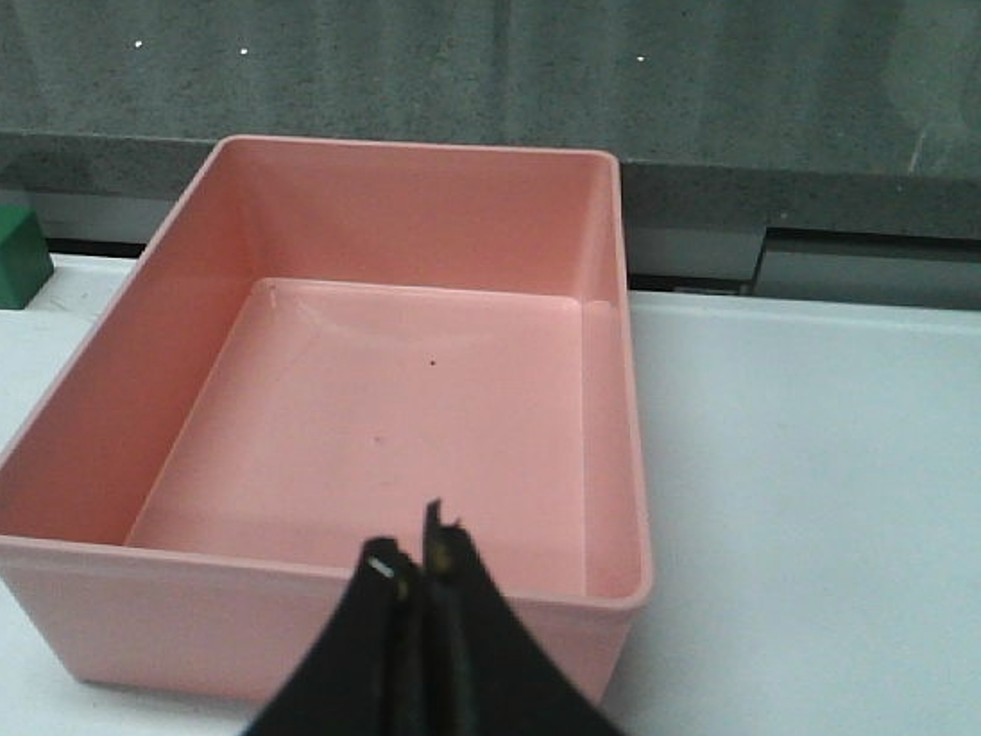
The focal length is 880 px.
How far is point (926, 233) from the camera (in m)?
0.527
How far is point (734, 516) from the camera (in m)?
0.439
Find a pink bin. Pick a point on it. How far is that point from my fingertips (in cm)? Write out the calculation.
Where the fingertips would meet: at (424, 602), depth ≈ 11.7 cm
Pink bin: at (358, 332), depth ≈ 55.2 cm
Ahead = object depth − fingertip depth = 55.2 − 11.7 = 43.5 cm
Right of the fingertips ≈ -3.0 cm
Down from the fingertips ≈ -5.0 cm
Total distance = √(ahead² + right² + down²) = √(43.5² + (-3.0)² + (-5.0)²) = 43.9 cm
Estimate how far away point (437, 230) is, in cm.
55.9
